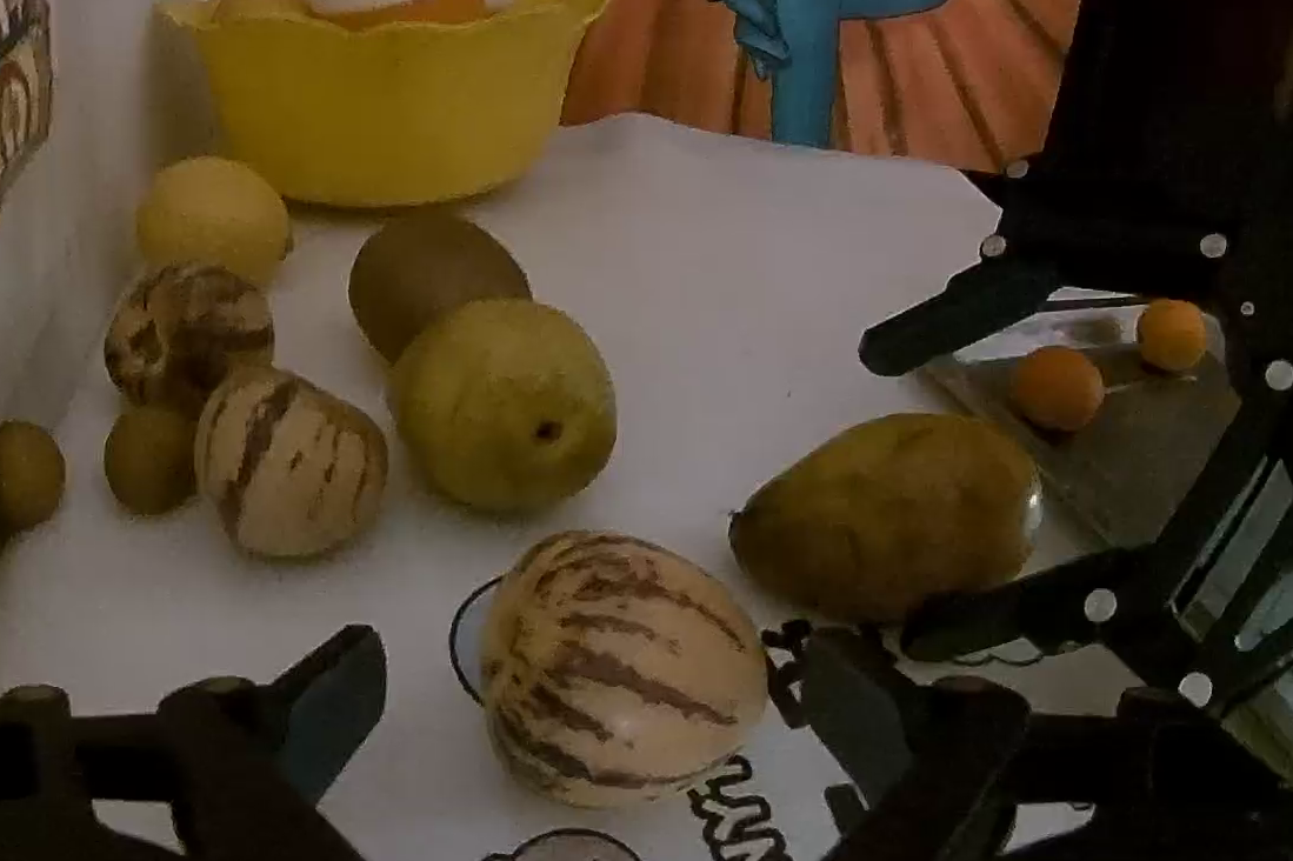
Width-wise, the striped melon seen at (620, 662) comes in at 5.0cm.
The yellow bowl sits 34.6cm from the camera.
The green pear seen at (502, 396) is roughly 5.3cm across.
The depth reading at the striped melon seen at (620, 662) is 13.5cm.
